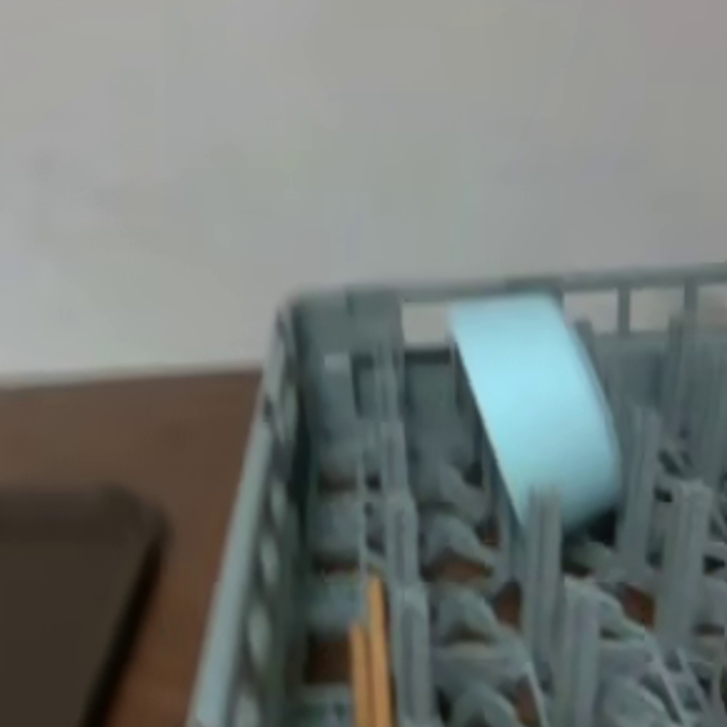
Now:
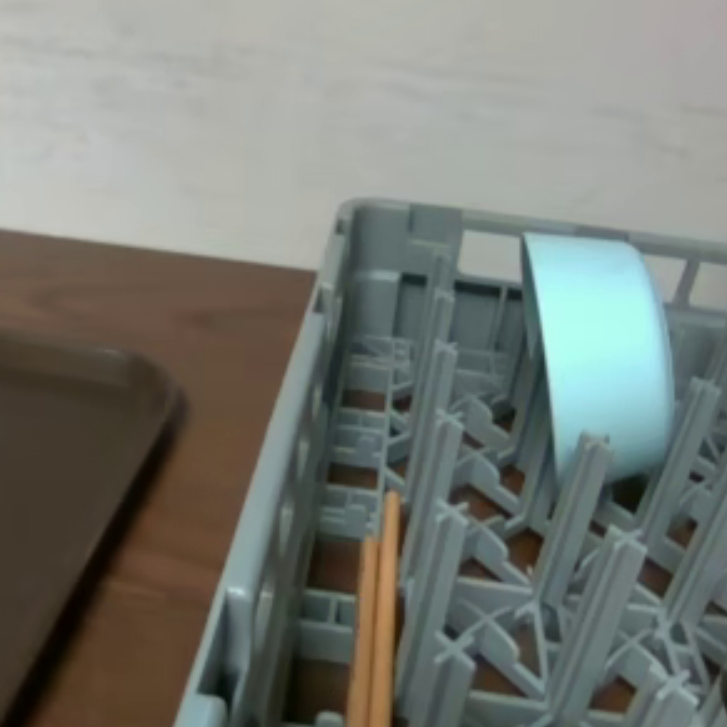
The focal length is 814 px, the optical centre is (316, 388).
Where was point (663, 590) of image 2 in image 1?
[650, 620]
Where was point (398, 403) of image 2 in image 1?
[370, 482]
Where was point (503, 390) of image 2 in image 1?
[470, 451]
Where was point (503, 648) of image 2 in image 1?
[499, 712]
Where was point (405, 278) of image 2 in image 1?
[356, 360]
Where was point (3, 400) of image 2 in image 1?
out of view
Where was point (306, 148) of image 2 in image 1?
[242, 253]
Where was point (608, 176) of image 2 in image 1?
[531, 223]
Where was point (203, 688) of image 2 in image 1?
out of view
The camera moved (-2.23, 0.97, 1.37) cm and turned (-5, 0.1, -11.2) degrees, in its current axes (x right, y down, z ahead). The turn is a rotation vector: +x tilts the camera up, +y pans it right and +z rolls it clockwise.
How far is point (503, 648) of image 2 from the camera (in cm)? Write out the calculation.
In image 1: (499, 712)
Lens distortion: small
Without the rotation = (499, 712) rotated by (5, -0.1, 11.2) degrees = (434, 660)
Shift in x = 434 - 503 = -69 px
Pixels from centre = 434 - 316 = 118 px
Depth = (focal length * move right - pixels from centre * move ahead) / shift = (814 * (-2.23) - 118 * 1.37) / (-69) = (-1815.22 - 161.66) / (-69) = -1976.88 / (-69) = 28.7 cm
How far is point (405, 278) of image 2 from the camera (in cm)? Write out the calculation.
In image 1: (356, 360)
Lens distortion: small
Without the rotation = (356, 360) rotated by (5, -0.1, 11.2) degrees = (366, 297)
Shift in x = 366 - 405 = -39 px
Pixels from centre = 366 - 316 = 50 px
Depth = (focal length * move right - pixels from centre * move ahead) / shift = (814 * (-2.23) - 50 * 1.37) / (-39) = (-1815.22 - 68.5) / (-39) = -1883.72 / (-39) = 48.3 cm
